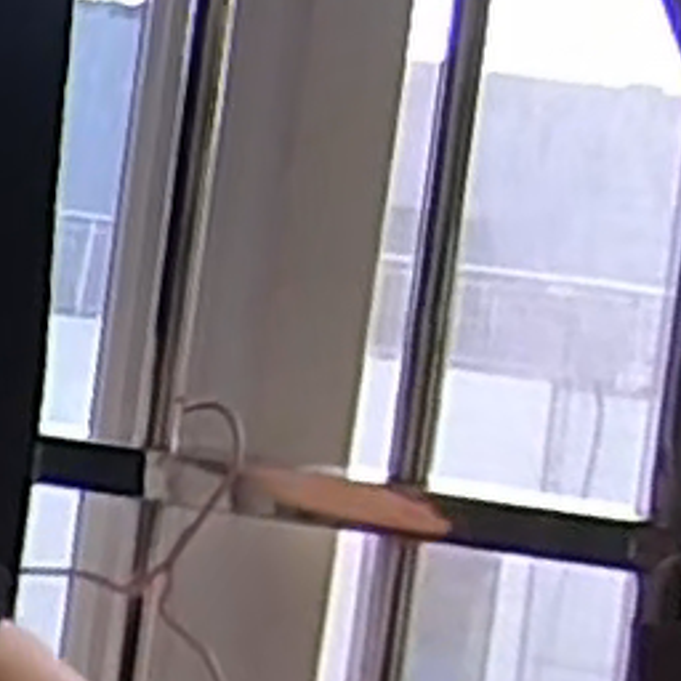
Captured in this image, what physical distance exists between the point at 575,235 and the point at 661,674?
0.24 m

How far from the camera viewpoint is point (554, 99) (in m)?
0.86

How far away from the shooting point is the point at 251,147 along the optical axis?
2.785 feet

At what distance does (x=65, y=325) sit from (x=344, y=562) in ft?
0.76

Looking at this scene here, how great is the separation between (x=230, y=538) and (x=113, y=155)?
0.764 ft

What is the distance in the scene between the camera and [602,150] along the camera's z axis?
871mm

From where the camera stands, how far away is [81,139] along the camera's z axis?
96.0 centimetres

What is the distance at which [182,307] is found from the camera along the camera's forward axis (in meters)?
0.80

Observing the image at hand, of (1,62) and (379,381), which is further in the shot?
(379,381)

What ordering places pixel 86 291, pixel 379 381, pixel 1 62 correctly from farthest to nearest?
1. pixel 86 291
2. pixel 379 381
3. pixel 1 62

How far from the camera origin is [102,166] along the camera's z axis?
0.95 m

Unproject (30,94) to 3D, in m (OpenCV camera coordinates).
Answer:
(-0.121, -0.096, 0.637)

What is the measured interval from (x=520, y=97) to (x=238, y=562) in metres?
0.29

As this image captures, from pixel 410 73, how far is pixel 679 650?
0.31 metres

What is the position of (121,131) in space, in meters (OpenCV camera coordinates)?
(-0.127, -0.121, 0.946)

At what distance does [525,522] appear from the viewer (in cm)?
83.5

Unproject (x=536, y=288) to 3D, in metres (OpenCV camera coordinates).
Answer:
(0.106, -0.028, 0.902)

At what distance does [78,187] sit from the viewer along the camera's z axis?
961 mm

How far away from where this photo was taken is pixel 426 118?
0.82 m

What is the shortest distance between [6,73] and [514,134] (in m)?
0.33

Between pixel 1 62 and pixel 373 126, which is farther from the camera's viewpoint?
pixel 373 126

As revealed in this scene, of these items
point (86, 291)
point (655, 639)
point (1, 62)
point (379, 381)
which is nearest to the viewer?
point (1, 62)

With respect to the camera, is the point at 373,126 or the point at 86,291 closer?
the point at 373,126
